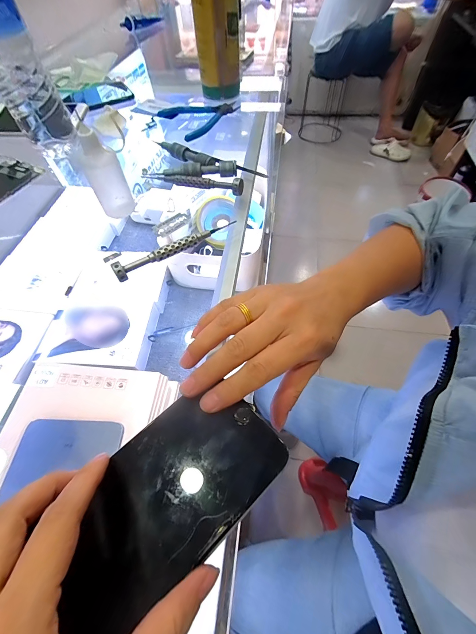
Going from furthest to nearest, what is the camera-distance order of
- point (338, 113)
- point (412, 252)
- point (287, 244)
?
point (338, 113) → point (287, 244) → point (412, 252)

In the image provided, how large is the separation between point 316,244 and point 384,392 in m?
1.154

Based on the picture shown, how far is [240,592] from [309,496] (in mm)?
538

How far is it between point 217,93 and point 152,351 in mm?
450

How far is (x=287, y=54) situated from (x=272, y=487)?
2458 mm

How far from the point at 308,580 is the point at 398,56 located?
269.4cm

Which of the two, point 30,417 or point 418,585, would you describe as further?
point 30,417

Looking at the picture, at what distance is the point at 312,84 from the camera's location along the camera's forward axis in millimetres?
1869

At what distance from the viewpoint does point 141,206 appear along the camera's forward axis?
2.232 feet

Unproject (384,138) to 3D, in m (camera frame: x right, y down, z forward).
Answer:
(1.046, -1.272, 1.915)

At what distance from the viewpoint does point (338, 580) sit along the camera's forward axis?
40.3 cm

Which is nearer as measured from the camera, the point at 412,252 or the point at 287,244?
the point at 412,252

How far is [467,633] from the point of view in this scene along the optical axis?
0.135 meters

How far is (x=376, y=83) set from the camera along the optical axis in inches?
76.90

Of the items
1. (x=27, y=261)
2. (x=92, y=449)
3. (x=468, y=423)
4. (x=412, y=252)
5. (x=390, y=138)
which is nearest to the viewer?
(x=468, y=423)

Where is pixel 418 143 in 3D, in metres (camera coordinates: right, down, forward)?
(1.329, -1.278, 1.977)

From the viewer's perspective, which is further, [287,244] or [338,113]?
[338,113]

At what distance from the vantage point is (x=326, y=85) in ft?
6.090

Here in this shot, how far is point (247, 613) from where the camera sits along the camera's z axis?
414 millimetres

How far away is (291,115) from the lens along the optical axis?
2.210 metres

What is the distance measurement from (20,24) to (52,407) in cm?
44.4

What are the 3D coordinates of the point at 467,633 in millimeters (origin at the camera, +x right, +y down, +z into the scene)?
(116, 159, 135)

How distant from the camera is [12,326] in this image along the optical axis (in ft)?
1.614
